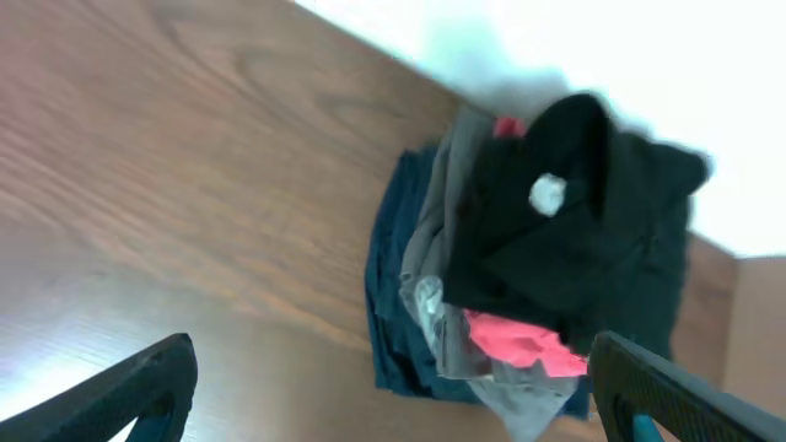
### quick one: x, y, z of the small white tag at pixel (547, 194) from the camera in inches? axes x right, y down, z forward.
(5.3, -0.8, 13.3)

